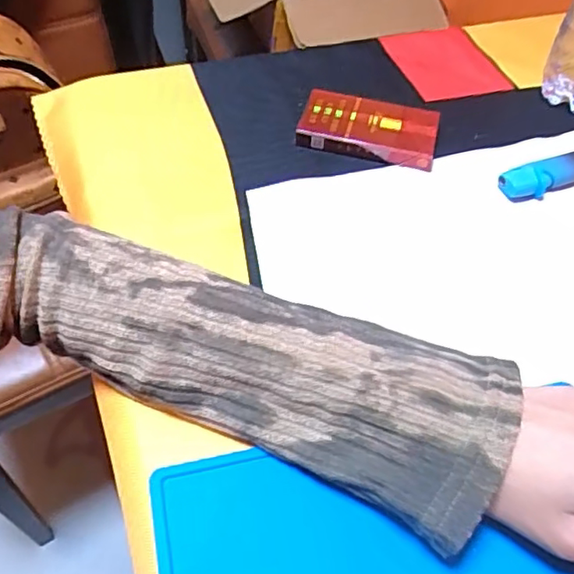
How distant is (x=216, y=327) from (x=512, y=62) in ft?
1.418

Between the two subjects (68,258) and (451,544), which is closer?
(451,544)

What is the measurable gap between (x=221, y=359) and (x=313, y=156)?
8.40 inches

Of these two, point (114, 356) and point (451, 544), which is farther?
point (114, 356)

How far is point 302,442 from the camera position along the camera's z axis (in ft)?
0.892

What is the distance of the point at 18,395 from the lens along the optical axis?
0.655m

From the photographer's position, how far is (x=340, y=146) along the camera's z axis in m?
0.433

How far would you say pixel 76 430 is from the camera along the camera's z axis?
3.378ft

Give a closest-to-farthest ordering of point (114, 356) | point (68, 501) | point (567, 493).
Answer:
point (567, 493)
point (114, 356)
point (68, 501)

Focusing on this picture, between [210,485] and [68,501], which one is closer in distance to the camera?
[210,485]

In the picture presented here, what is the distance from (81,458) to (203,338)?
2.829 feet

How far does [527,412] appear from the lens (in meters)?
0.257

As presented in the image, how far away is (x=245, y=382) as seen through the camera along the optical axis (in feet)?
0.908

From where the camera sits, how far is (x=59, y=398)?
0.677 m

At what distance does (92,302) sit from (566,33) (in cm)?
39.9

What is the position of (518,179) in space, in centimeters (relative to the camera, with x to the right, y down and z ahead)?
(16.2, -7.5, 40.8)

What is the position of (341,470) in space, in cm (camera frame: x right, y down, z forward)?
(2.5, 8.3, 26.0)

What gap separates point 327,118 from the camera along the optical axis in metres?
0.442

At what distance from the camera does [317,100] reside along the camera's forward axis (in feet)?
1.502

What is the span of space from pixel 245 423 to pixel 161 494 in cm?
5.2

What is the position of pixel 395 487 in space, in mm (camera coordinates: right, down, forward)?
(47, 87, 248)

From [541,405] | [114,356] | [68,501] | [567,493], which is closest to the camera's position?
[567,493]

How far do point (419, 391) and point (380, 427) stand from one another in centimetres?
2.4
